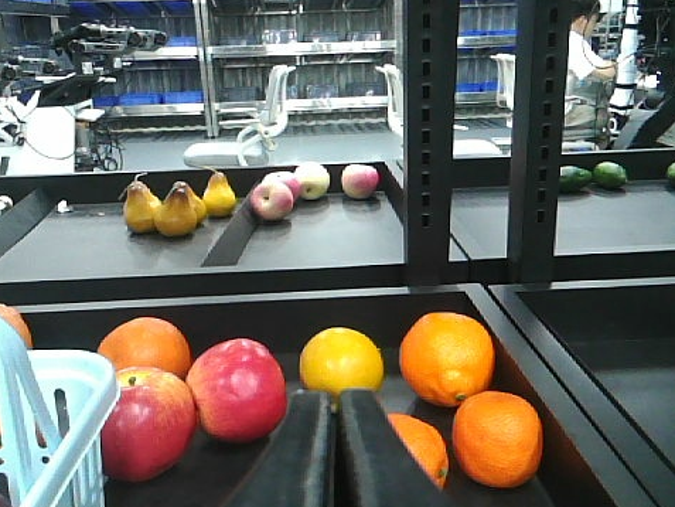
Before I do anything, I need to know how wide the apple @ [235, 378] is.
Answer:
Somewhere near 7.8 cm.
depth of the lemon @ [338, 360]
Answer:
Its depth is about 65.4 cm.
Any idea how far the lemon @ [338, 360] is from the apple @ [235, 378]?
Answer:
Around 10.2 cm.
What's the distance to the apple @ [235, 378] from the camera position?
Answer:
60.9 cm, roughly.
